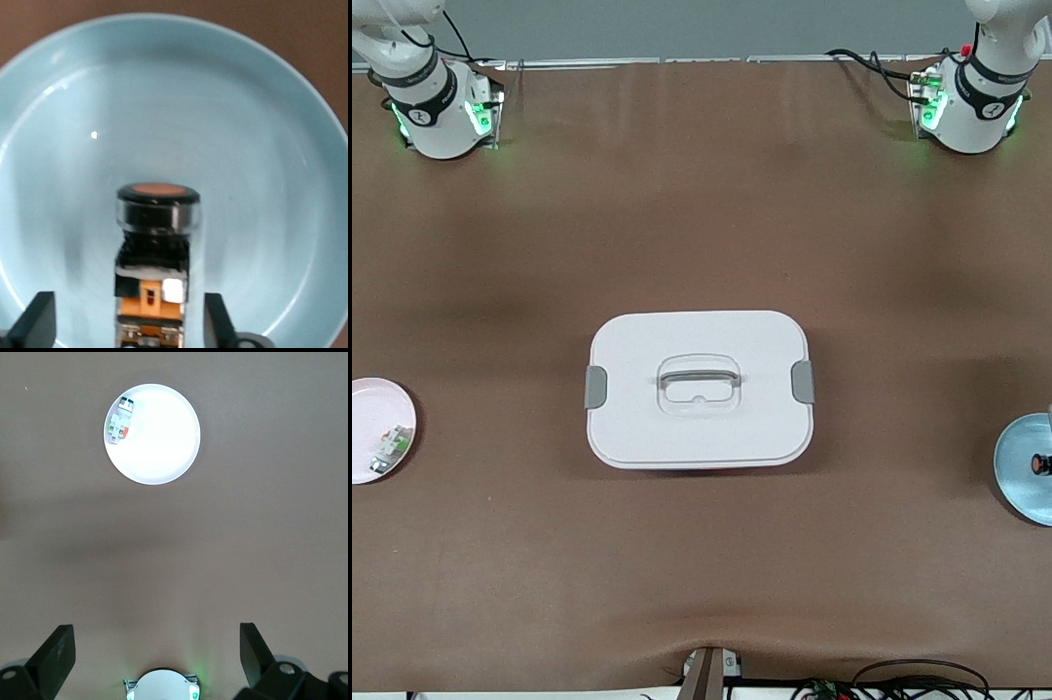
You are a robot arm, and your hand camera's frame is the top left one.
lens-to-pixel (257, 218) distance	6.7 in
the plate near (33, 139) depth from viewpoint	6.6 in
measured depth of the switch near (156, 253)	5.7 in
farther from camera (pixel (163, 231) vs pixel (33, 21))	pixel (33, 21)
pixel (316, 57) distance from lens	6.5 in
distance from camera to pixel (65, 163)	6.6 in
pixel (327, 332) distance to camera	6.5 in
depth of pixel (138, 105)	6.4 in
